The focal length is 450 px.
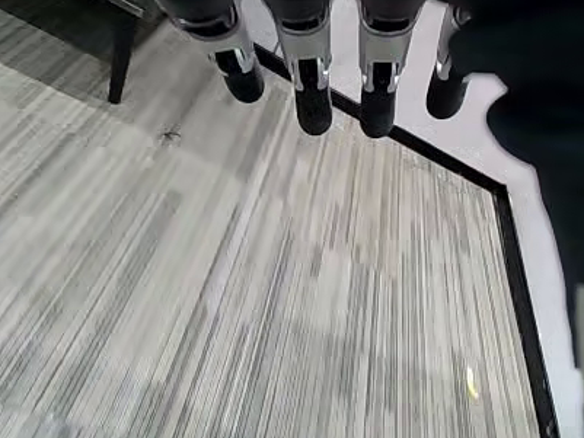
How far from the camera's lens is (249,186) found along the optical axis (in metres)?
0.861

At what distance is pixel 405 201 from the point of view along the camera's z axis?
103.7 centimetres

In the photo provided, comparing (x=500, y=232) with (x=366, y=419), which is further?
(x=500, y=232)

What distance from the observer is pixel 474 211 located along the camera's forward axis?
115.3 centimetres

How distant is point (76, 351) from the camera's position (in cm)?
61.0

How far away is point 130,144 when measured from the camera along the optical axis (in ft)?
2.605

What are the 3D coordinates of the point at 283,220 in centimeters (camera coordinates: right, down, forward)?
(-1.5, 0.3, 85.7)

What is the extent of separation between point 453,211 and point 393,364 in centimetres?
45.8

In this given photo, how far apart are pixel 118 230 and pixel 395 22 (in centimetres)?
63.7

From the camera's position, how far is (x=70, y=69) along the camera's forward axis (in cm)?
82.1

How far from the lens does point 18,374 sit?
1.875ft

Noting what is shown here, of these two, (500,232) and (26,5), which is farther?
(500,232)

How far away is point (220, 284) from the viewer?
0.742m

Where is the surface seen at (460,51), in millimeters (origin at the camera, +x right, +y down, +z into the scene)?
(28, -28, 72)

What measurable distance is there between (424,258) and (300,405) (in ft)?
1.424

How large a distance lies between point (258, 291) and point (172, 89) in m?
0.421

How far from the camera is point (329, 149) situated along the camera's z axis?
1.003 metres

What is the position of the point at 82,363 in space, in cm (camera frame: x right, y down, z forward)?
(-25.1, 17.4, 60.6)

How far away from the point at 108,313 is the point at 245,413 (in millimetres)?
230
